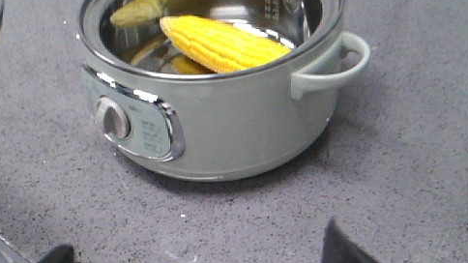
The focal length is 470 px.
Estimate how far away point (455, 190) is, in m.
0.420
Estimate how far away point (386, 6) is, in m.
0.641
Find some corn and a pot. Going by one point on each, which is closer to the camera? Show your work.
Corn: pixel (217, 44), depth: about 46.1 cm
Pot: pixel (204, 125), depth: about 37.5 cm
Compare the depths: 37.5 < 46.1
Closer: pot
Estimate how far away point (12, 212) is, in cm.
45.4
